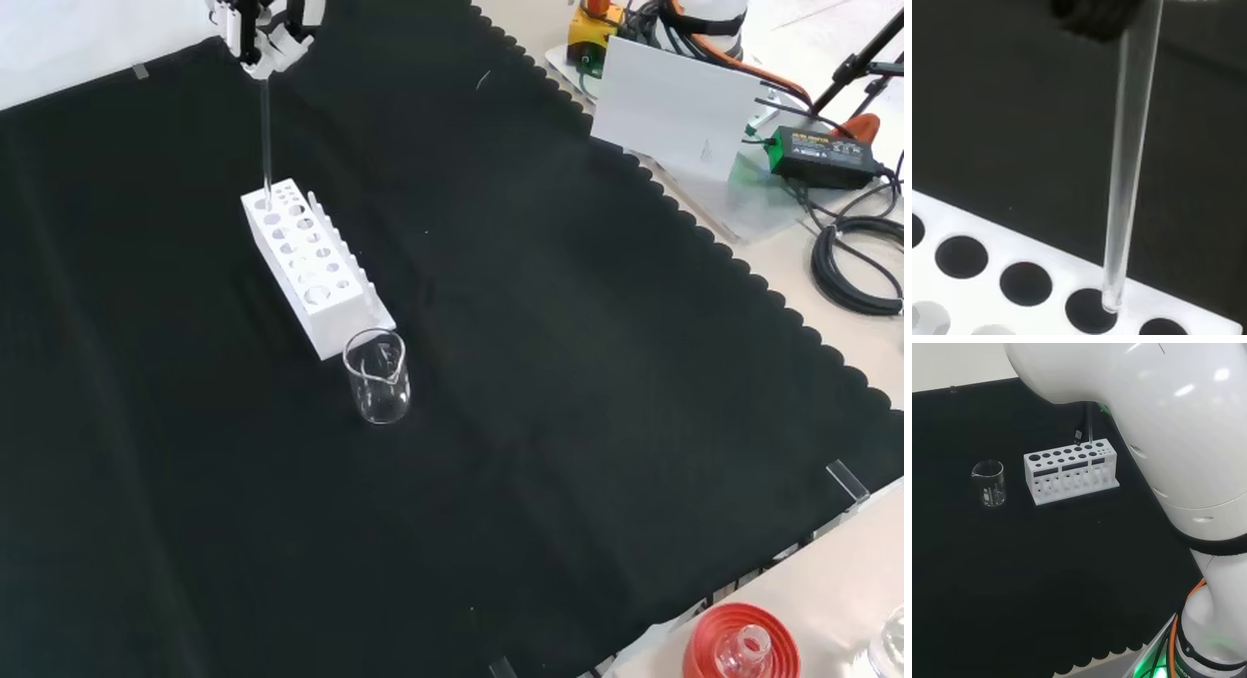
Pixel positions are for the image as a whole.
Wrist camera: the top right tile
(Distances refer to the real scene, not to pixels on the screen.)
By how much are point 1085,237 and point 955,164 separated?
0.089m

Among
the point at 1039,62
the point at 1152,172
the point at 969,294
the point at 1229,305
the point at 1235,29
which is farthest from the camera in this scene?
the point at 1235,29

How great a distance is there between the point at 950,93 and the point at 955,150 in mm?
45

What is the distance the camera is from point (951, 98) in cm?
50.7

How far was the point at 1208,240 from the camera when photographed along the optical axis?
479 mm

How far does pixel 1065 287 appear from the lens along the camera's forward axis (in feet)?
1.114

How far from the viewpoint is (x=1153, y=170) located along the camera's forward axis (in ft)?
1.648

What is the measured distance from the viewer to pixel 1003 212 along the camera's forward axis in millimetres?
465

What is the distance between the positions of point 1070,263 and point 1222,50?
11.13 inches

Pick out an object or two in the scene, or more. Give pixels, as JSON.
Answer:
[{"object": "white test tube rack", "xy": [938, 325]}, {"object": "glass rod", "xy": [1125, 153]}]

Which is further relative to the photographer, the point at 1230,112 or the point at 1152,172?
the point at 1230,112

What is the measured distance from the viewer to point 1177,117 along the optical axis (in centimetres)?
53.2

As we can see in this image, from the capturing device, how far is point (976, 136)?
49.3 cm

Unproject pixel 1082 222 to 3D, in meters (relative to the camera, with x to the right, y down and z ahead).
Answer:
(0.002, 0.032, 0.470)

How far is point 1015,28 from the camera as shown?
55.3cm

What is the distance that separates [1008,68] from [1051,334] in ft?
0.812

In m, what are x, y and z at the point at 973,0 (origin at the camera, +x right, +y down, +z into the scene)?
(-0.073, -0.116, 0.562)

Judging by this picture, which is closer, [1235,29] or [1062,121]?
[1062,121]
